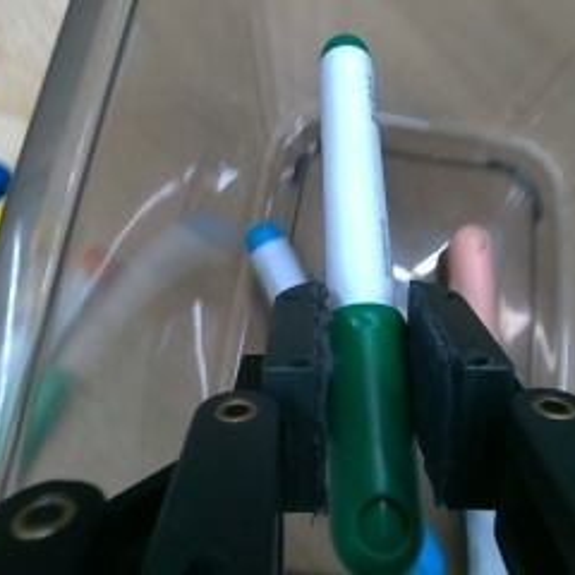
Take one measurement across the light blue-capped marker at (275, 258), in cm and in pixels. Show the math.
Physical size ≈ 1.6 cm
Endpoints: (255, 269), (294, 250)
Apparent size = √((294 - 255)² + (269 - 250)²) = 43 px
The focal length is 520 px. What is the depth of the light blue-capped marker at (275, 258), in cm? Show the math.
Distance = focal length × physical size / apparent size = 520 × 1.6 / 43 = 19.3 cm
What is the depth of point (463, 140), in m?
0.23
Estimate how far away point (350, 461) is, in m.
0.08
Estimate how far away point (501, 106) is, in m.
0.23
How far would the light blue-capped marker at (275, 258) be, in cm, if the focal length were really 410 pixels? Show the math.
Distance = focal length × physical size / apparent size = 410 × 1.6 / 43 = 15.3 cm
